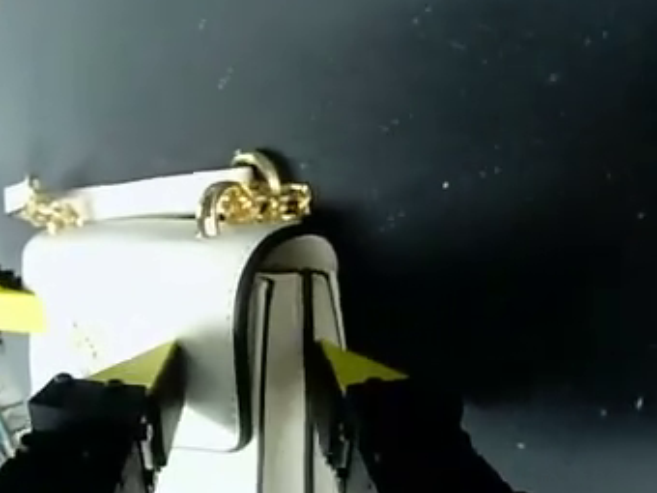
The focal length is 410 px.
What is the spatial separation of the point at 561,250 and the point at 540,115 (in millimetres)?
31

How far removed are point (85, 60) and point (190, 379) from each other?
0.645ft

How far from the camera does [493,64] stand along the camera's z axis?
0.279 feet

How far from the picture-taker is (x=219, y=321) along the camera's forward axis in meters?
0.10

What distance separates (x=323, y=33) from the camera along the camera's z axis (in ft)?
0.35

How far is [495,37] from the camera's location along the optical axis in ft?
0.27

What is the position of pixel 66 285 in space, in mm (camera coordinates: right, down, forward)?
(-117, 21, 159)

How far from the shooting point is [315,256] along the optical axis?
0.377ft

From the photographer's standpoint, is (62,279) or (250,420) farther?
(62,279)

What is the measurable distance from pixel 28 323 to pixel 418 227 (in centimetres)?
20.4

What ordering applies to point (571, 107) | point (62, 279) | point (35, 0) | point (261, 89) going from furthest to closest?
point (35, 0) > point (62, 279) > point (261, 89) > point (571, 107)

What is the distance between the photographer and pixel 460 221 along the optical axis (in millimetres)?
99

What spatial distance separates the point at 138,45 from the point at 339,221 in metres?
0.13

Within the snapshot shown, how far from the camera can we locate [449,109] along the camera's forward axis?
9.4 cm

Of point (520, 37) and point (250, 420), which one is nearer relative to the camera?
point (520, 37)

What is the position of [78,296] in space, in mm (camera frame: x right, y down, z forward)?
(-105, 25, 151)

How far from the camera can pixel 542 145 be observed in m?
0.08
